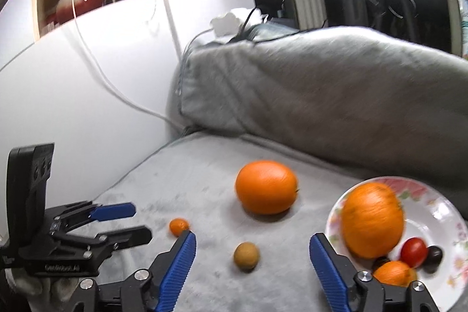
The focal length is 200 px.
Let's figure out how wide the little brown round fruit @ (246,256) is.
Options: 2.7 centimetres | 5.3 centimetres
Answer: 2.7 centimetres
